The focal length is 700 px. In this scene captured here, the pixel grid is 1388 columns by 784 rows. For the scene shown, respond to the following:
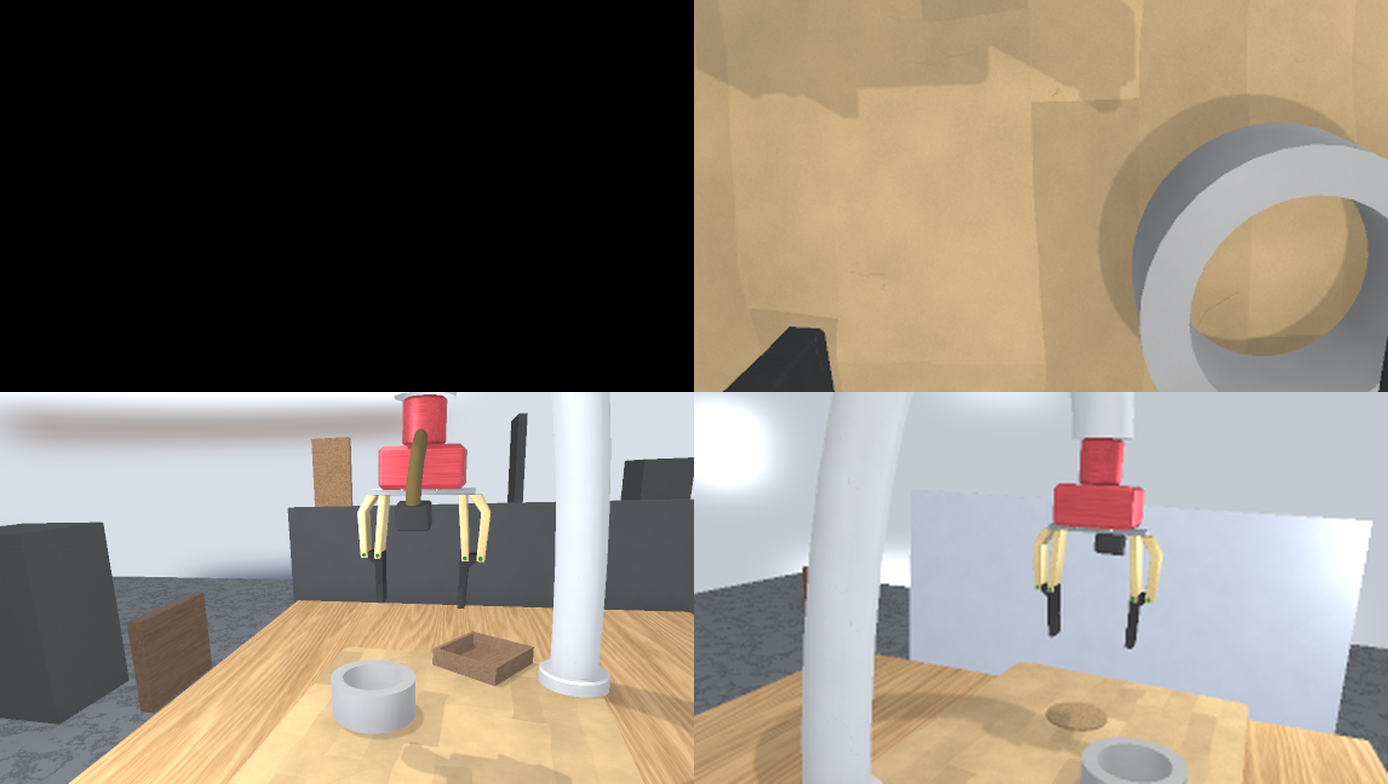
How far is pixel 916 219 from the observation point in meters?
0.26

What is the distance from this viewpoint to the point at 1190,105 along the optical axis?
0.24 meters

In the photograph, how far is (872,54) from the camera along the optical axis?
0.24 meters

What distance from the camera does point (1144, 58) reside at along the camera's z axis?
0.772 ft

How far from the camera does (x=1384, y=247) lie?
0.742ft

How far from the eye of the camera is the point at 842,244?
0.26m

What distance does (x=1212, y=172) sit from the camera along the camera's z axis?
0.20 m

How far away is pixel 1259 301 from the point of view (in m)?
0.25
